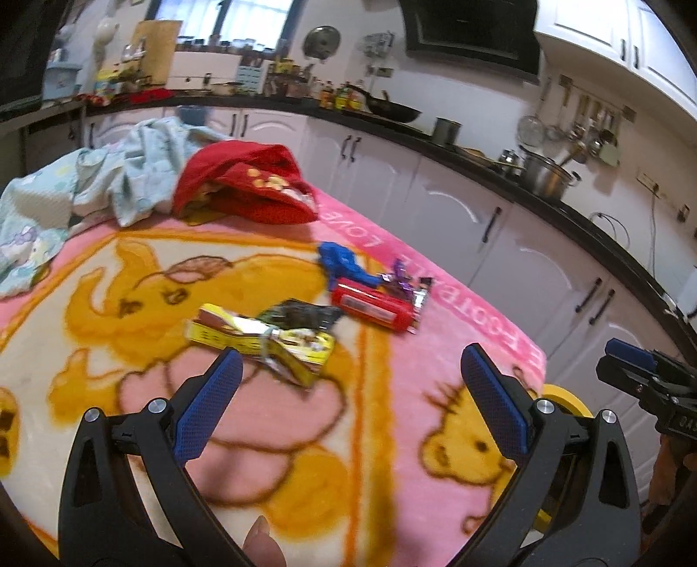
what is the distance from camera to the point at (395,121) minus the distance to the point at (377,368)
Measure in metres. 0.995 metres.
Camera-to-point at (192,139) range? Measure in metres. 0.368 metres.
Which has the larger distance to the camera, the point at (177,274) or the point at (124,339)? The point at (177,274).
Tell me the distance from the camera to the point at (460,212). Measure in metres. 0.853 metres.
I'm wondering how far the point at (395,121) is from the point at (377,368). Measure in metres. 1.371 metres.
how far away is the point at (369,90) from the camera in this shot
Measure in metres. 1.625 metres.
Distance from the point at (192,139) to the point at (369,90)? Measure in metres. 1.748 metres.
